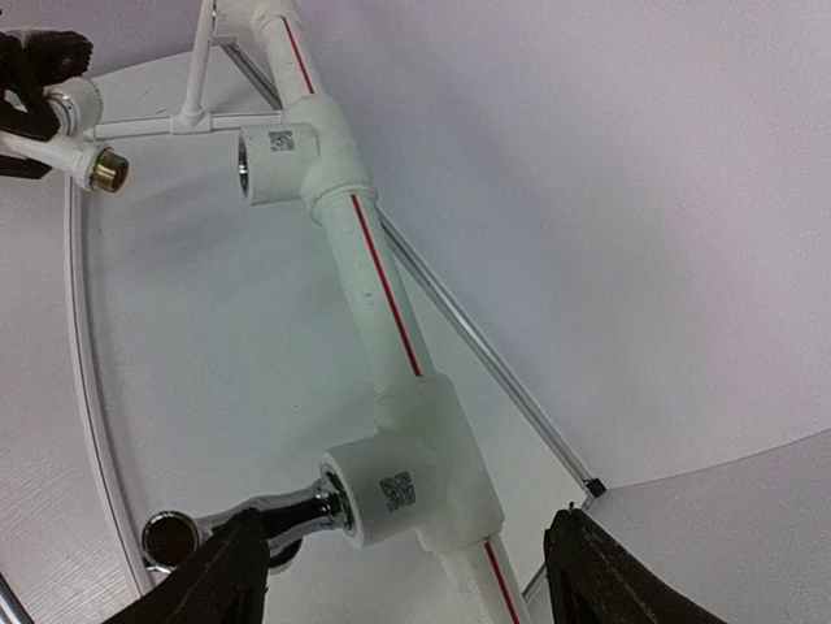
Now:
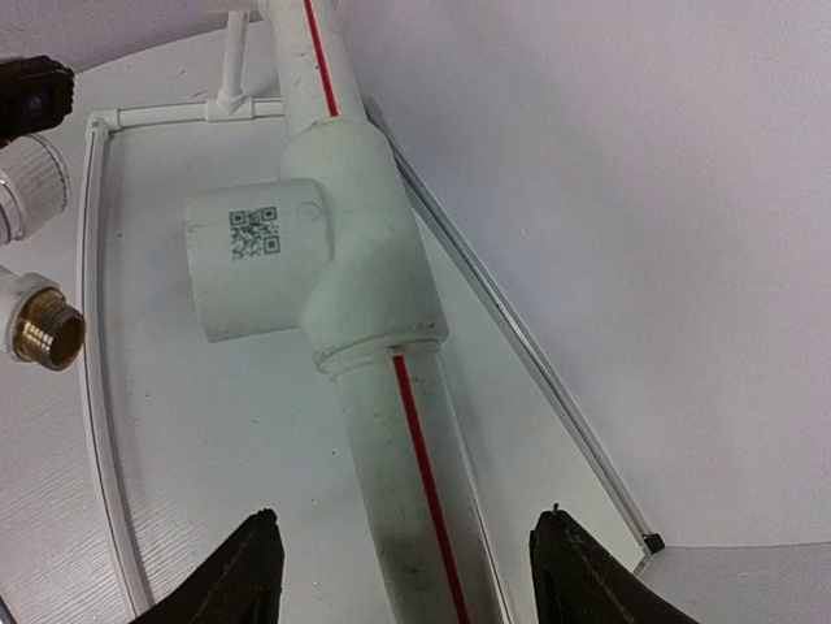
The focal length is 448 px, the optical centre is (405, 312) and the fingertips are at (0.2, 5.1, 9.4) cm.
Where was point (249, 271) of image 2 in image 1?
[279, 156]
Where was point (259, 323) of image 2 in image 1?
[280, 187]
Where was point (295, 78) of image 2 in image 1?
[287, 75]
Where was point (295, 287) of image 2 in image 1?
[301, 167]
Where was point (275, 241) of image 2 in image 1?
[292, 144]
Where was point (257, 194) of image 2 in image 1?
[280, 126]
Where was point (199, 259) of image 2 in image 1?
[254, 150]
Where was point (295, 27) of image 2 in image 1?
[284, 47]
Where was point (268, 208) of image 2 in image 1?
[287, 131]
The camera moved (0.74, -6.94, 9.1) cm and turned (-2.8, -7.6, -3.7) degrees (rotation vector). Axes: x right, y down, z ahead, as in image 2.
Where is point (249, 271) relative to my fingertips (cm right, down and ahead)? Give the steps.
Same point in image 1: (279, 156)
Lens distortion: too large to triangulate
Depth by eye ≈ 9.1 cm
Right of the camera = (x − centre x) × depth ÷ focal length = (249 − 405) × 9.1 ÷ 448 = -3.2 cm
Down from the camera = (y − centre y) × depth ÷ focal length = (271 − 312) × 9.1 ÷ 448 = -0.8 cm
From the fingertips = (right, down, depth) − fingertips = (-3.2, -0.8, 9.1) − (0.2, 5.1, 9.4) = (-3.4, -5.9, -0.3) cm
If I closed now, would that point be between the fingertips? no
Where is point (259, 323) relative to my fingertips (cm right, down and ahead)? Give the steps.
Same point in image 1: (280, 187)
Lens distortion: too large to triangulate
Depth by eye ≈ 9.8 cm
Right of the camera = (x − centre x) × depth ÷ focal length = (259 − 405) × 9.8 ÷ 448 = -3.2 cm
Down from the camera = (y − centre y) × depth ÷ focal length = (323 − 312) × 9.8 ÷ 448 = 0.2 cm
From the fingertips = (right, down, depth) − fingertips = (-3.2, 0.2, 9.8) − (0.2, 5.1, 9.4) = (-3.4, -4.9, 0.4) cm
If I closed now, would that point be between the fingertips? no
